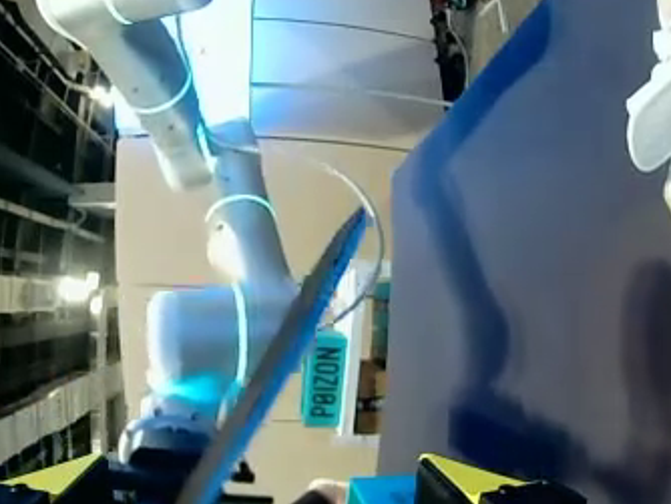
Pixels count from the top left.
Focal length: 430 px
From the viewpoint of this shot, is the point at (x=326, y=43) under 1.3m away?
no
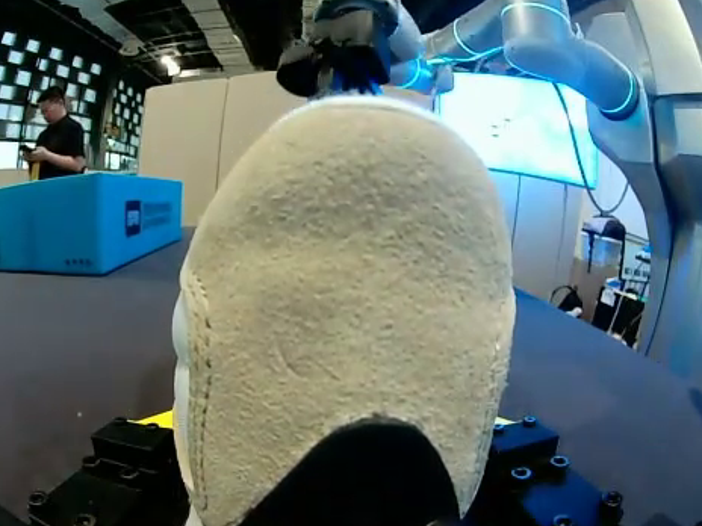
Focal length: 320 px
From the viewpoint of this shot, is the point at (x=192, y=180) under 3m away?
yes
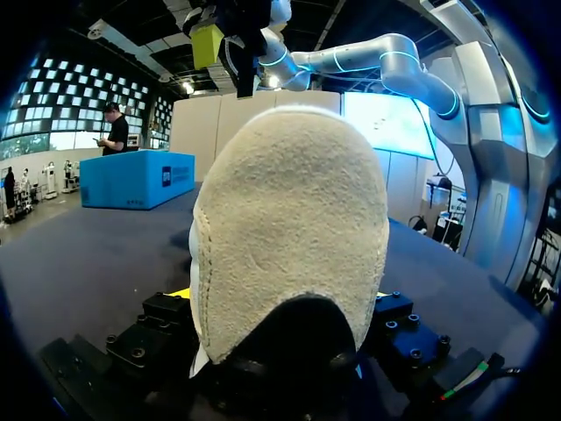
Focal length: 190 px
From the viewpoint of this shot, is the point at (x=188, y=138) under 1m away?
no
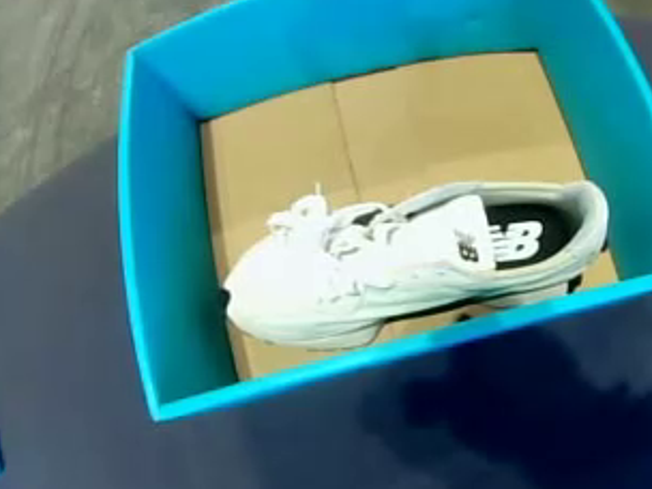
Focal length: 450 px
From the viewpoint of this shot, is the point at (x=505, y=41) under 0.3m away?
no
